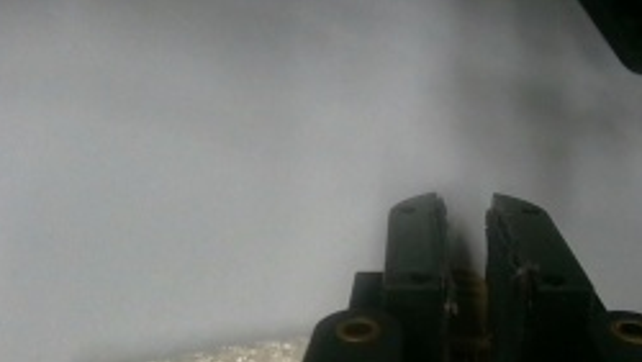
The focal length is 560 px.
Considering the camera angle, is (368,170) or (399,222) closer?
(399,222)

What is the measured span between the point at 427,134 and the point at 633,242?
0.159 ft

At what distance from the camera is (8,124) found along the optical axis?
5.23 inches

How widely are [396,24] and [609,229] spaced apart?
0.064 m

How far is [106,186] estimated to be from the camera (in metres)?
0.126

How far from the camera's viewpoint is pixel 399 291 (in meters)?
0.071

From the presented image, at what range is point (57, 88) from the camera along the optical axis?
0.133 m

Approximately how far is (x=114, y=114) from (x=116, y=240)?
28 millimetres

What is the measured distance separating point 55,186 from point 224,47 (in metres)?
0.046

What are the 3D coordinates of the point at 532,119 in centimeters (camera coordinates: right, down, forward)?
(4.6, -1.3, 11.6)

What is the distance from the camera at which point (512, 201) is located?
92 mm

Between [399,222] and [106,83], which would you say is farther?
[106,83]

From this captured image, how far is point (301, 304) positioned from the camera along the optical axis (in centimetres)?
11.4

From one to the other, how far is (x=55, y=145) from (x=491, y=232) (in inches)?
3.74

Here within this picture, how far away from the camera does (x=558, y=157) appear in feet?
0.371

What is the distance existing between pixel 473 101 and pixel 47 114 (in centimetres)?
9.2

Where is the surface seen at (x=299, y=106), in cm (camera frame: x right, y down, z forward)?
(-0.4, -1.6, 12.4)

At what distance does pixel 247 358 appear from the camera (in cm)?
10.9

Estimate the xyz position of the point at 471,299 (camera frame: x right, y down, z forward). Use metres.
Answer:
(0.026, 0.020, 0.092)

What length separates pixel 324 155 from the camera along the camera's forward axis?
12.1cm
